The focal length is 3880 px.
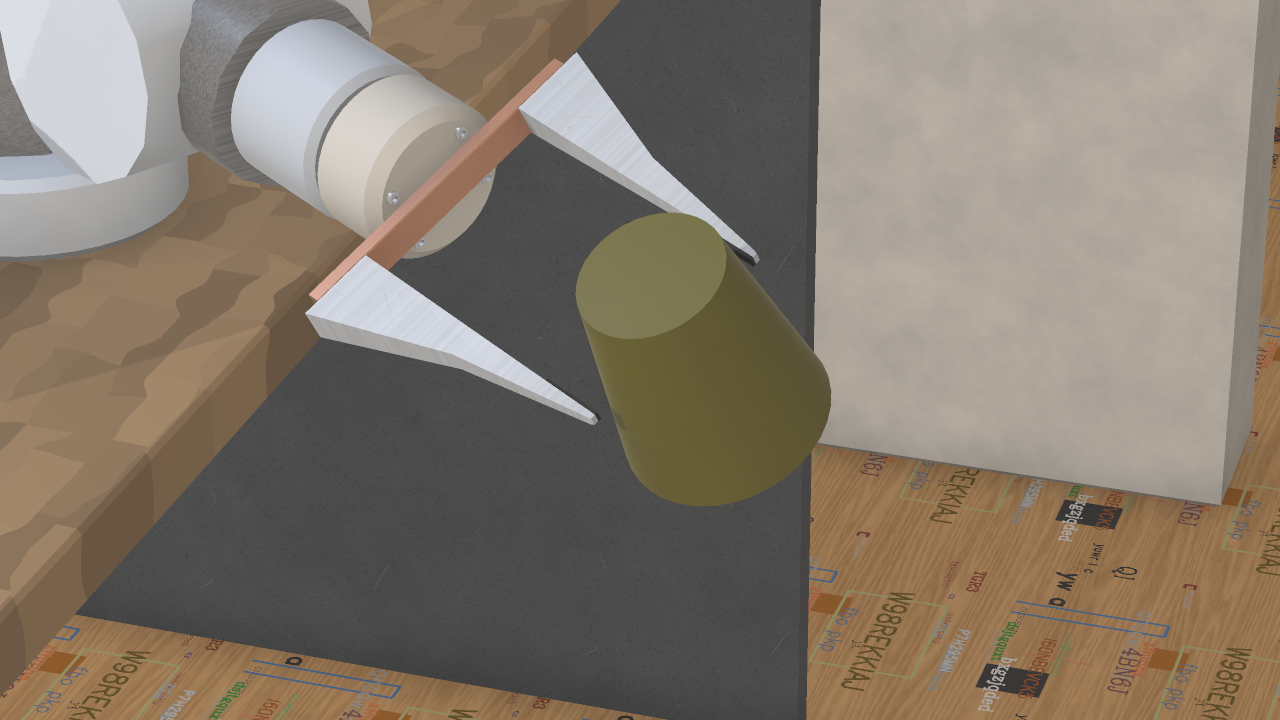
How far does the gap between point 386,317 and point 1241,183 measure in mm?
1269

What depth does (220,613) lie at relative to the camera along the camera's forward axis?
8.056 ft

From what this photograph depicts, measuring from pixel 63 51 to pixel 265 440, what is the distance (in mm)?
962

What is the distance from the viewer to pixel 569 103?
1.360 meters

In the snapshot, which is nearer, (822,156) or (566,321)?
(566,321)

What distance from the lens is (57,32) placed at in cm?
143.6

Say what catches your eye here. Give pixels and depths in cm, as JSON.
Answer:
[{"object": "cup", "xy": [698, 363], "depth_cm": 124.5}]

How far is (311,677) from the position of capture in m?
2.426

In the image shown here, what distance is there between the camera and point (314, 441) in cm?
237.3

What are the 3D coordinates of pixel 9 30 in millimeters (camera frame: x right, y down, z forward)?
(-237, -124, 1462)

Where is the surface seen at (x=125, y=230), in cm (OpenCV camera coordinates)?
(-20.3, -5.1, 153.1)

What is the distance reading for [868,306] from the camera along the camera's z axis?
2627 millimetres

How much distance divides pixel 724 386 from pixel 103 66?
30.1cm

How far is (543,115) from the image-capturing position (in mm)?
1360

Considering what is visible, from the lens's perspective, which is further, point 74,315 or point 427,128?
point 74,315

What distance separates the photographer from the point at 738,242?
1298 millimetres

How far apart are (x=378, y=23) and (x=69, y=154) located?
1.007ft

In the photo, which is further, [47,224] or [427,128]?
[47,224]
